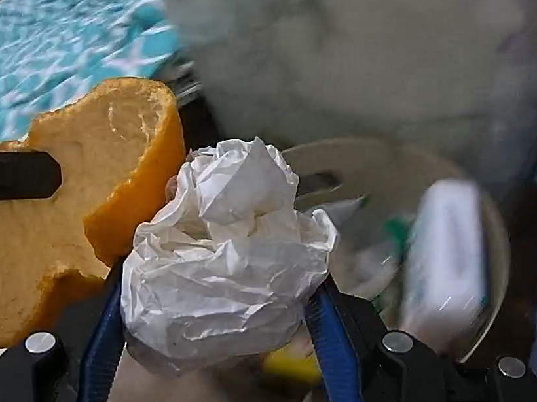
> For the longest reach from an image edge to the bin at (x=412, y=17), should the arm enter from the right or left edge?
Left
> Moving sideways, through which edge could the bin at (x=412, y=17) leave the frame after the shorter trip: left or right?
Right
